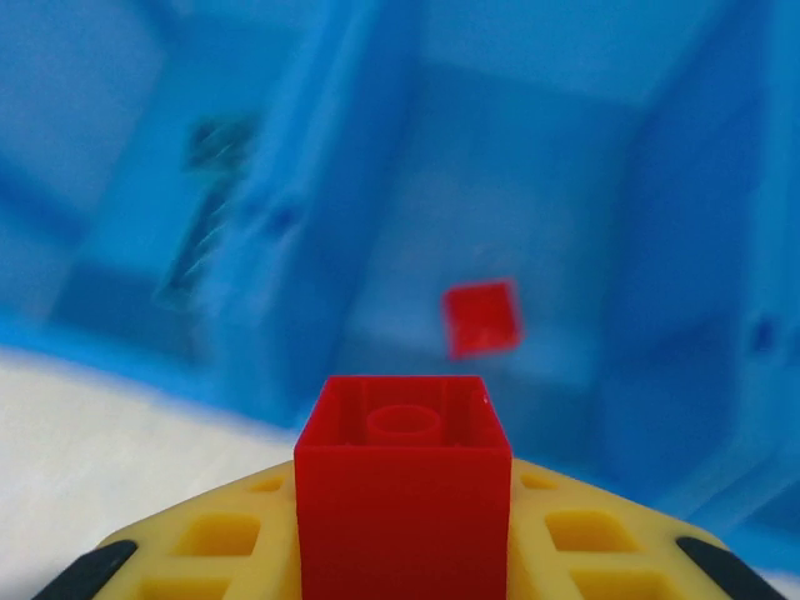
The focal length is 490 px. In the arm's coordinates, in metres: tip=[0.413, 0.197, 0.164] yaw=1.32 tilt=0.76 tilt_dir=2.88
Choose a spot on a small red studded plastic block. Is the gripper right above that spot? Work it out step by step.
Small red studded plastic block: pixel (403, 488)
Going straight down, the gripper lands at: (402, 487)
Error right in the image ≈ 0.000 m
Error up in the image ≈ 0.002 m
Image right, in the arm's axes = (cos(yaw), sin(yaw)) = (cos(1.32), sin(1.32)) = (0.248, 0.969)
Image up, in the arm's axes = (-sin(yaw), cos(yaw)) = (-0.969, 0.248)
Move = error right × image right + error up × image up = 0.000 × (0.248, 0.969) + 0.002 × (-0.969, 0.248) = (-0.002, 0.000) m
Target = tip + move = (0.413, 0.197) + (-0.002, 0.000) = (0.411, 0.197) m
Distance to move = √((-0.002)² + 0.000²) = 0.002 m
Lined up (within 0.02 m)? 0.002 < 0.02, so yes
